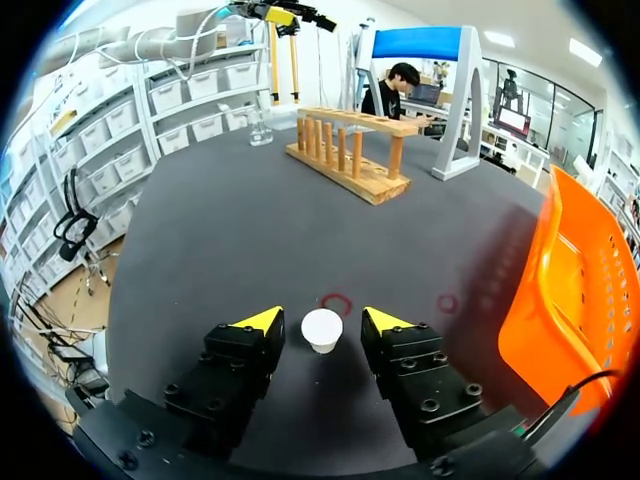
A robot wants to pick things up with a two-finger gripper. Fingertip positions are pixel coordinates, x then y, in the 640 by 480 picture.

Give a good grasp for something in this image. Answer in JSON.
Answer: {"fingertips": [[288, 343], [360, 333]]}

